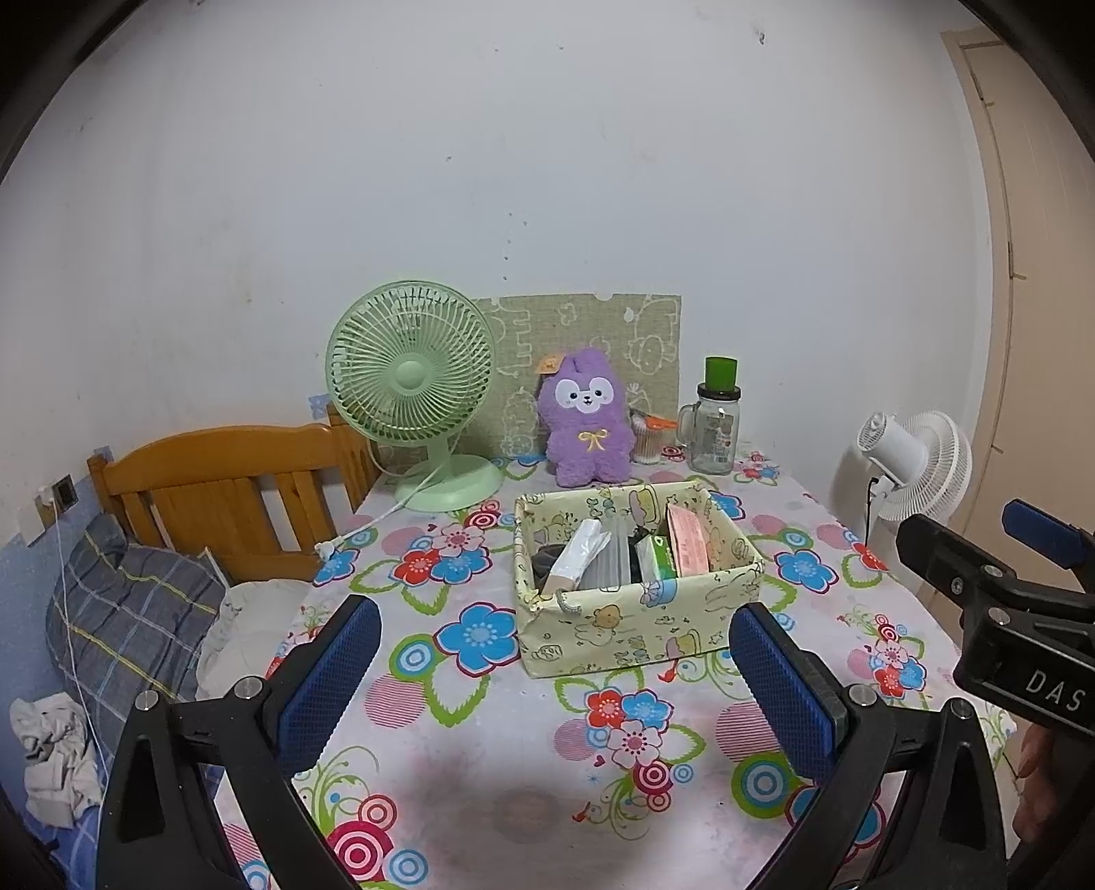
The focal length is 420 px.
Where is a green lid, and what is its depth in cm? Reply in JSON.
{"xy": [720, 373], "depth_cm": 60.4}
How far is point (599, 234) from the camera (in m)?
0.617
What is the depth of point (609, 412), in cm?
64.4
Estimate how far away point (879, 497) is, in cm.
70.4
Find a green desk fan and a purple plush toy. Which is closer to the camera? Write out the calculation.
Green desk fan: pixel (418, 391), depth ≈ 48.1 cm
Purple plush toy: pixel (587, 418), depth ≈ 63.4 cm
Compare the depths: 48.1 < 63.4
Closer to the camera: green desk fan
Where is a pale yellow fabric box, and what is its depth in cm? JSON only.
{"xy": [637, 637], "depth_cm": 30.9}
